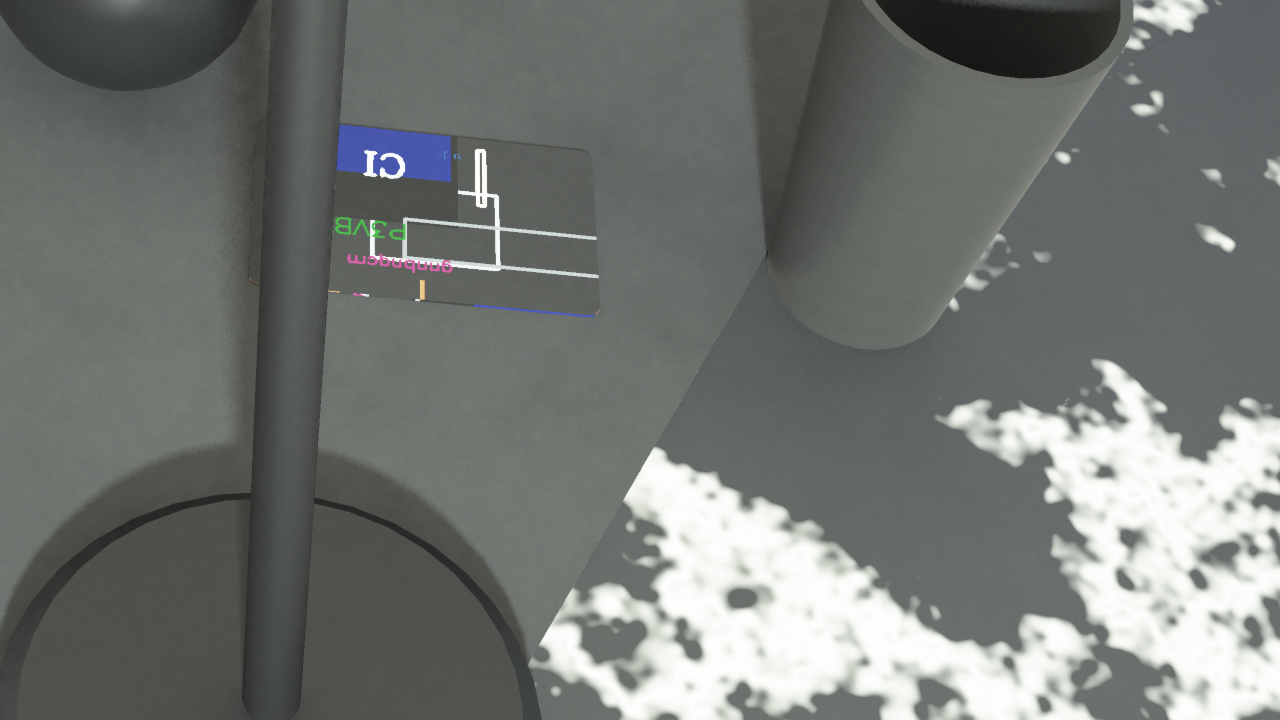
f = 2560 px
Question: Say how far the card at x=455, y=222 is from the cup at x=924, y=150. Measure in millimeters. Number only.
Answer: 127

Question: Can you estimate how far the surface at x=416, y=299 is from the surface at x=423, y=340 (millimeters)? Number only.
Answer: 12

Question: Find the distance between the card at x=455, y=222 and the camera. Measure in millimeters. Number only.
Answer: 635

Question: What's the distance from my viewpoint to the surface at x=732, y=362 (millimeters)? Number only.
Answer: 629

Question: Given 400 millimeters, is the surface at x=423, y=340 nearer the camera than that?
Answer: no

